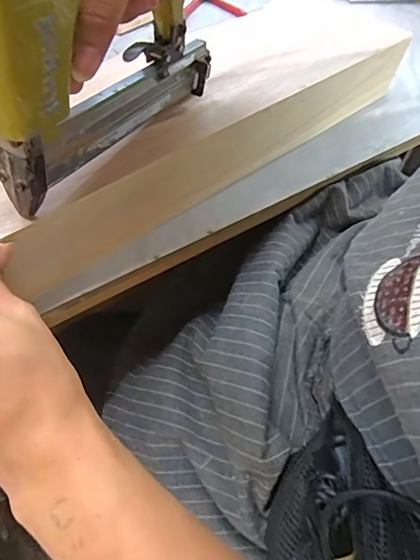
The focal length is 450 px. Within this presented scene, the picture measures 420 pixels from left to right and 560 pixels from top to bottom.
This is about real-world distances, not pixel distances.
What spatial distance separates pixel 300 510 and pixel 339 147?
14.06 inches

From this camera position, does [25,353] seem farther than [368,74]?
No

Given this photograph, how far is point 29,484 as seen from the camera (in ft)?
0.668

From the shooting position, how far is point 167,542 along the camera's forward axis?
0.195 meters

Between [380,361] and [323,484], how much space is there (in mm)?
105

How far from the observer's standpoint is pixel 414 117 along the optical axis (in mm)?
571

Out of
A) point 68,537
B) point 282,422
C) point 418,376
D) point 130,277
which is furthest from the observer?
point 282,422

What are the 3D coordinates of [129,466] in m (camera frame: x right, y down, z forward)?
(-0.038, 0.084, 0.211)

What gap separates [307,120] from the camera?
1.544ft

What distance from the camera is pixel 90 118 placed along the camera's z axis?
0.273 metres

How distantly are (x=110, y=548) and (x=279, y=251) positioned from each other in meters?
0.302

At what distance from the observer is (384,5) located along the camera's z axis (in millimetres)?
781

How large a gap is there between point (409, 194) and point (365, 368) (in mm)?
123

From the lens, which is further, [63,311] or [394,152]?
[394,152]

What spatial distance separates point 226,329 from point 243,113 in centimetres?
19.0

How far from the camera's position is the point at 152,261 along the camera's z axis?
0.371 meters

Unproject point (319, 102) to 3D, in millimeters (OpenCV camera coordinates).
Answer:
(109, -184, 466)

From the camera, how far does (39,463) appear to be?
20.1 centimetres

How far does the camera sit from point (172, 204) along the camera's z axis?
0.390 meters

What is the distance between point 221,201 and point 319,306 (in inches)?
5.18

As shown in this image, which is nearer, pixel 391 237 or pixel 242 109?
pixel 391 237

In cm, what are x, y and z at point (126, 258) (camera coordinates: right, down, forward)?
(-7.0, -1.9, 36.4)

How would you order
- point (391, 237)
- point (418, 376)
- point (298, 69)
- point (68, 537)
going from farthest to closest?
point (298, 69), point (391, 237), point (418, 376), point (68, 537)
